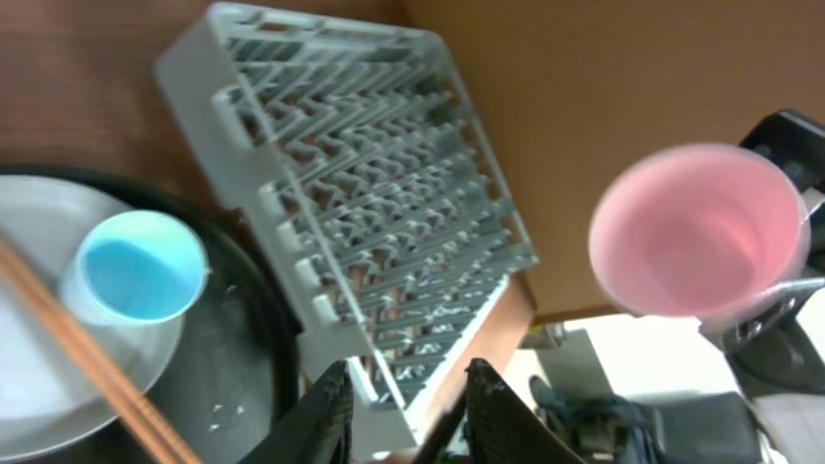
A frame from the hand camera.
(1) For the gripper to avoid the pale plate at (56,410), is the correct image-space direction down or up?
Solution: Up.
(2) Which way must the blue cup at (133,281) move, left or right in the image, to line up with the gripper?
Solution: Right.
(3) Could you work out how the blue cup at (133,281) must move to reach the pale plate at (56,410), in terms of the camera's left/right, up/down and forward/back?
Solution: 3 centimeters to the left, then 9 centimeters down, then 3 centimeters back.
